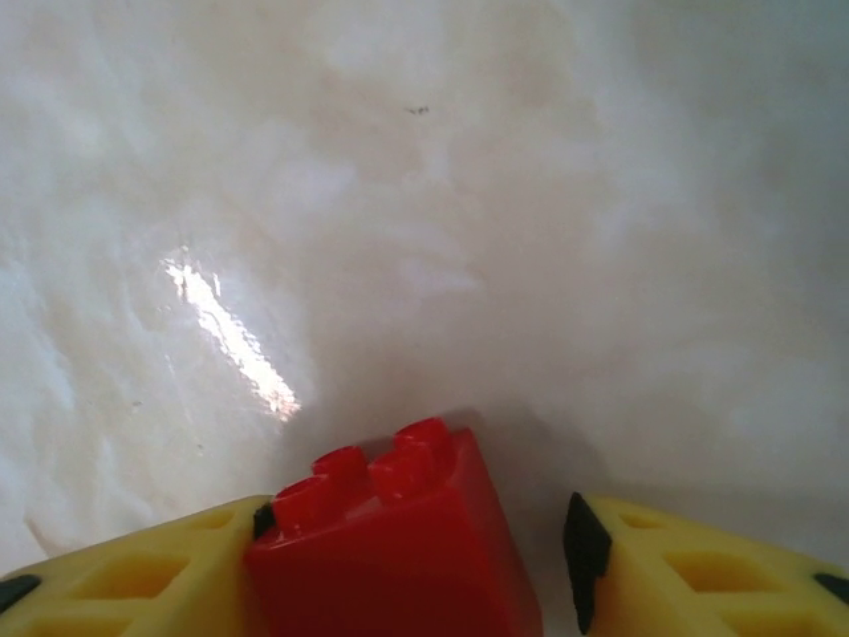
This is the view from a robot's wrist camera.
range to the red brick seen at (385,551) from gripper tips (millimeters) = 26
